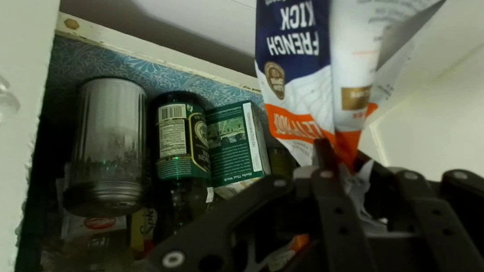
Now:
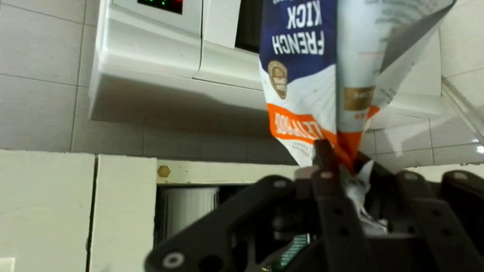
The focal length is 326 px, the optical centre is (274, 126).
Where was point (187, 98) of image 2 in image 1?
[106, 0]
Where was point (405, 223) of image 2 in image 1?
on the gripper
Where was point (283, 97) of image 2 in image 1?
moved
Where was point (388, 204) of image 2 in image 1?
on the gripper
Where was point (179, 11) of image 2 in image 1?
out of view
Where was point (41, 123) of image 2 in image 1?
out of view
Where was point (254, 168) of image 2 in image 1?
[180, 56]
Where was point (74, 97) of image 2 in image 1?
hidden
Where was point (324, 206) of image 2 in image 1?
on the gripper
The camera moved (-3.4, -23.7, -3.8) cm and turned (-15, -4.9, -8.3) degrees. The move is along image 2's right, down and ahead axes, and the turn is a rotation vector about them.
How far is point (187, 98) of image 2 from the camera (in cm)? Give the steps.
Match in image 1: (106, 0)
Lens distortion: small
Corrected for the turn = (106, 0) rotated by (15, 4.9, 8.3) degrees = (145, -129)
Shift in y = -129 - 98 = -227 px
Pixels from centre = -129 - 126 = -255 px
Depth = (focal length * move down - pixels from centre * move ahead) / shift = (326 * (-23.7) - (-255) * (-3.8)) / (-227) = (-7726.2 - 969) / (-227) = -8695.2 / (-227) = 38.3 cm
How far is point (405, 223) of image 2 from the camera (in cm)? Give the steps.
Match in image 1: it moves with the camera, so can't triangulate
Depth ≈ 9.6 cm
